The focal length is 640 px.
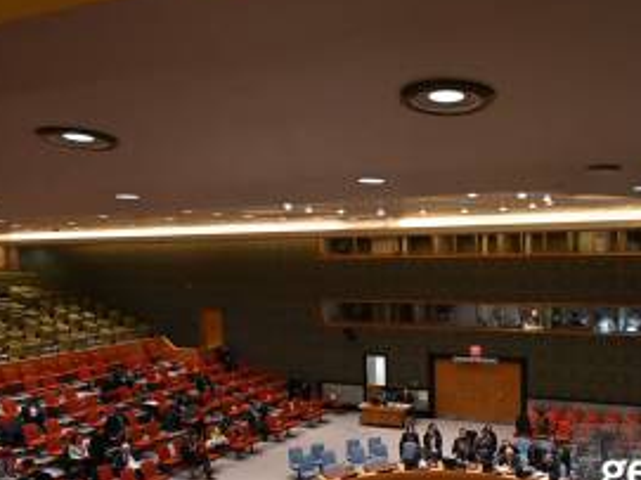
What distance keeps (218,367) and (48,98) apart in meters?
20.5

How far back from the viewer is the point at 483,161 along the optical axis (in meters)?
4.78

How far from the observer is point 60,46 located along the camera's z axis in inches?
80.8

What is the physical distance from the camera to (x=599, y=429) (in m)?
14.4

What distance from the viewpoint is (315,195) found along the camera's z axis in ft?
23.3

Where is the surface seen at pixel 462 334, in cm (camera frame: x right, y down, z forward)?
(434, 288, 1887)

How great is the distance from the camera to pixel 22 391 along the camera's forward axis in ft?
61.5

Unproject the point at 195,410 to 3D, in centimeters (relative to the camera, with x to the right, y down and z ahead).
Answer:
(-329, 472, 1796)

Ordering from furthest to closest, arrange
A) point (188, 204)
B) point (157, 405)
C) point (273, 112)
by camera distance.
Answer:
point (157, 405)
point (188, 204)
point (273, 112)

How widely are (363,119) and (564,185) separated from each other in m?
3.53

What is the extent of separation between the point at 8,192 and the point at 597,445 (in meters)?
12.4

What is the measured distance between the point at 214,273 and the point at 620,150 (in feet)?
68.4

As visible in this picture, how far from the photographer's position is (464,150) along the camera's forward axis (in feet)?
14.1

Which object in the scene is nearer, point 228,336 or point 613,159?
point 613,159

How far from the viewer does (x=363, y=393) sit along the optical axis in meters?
20.7

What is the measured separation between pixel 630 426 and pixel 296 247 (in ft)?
39.5

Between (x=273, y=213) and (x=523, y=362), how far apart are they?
863 centimetres

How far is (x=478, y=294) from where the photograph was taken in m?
18.5

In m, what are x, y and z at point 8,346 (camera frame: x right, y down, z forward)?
(-8.77, 3.26, 20.38)

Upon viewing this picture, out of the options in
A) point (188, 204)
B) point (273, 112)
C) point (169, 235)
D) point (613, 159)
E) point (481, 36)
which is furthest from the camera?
point (169, 235)

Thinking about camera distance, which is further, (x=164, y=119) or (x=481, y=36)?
(x=164, y=119)

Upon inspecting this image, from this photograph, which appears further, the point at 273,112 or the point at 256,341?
the point at 256,341

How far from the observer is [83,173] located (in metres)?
5.72
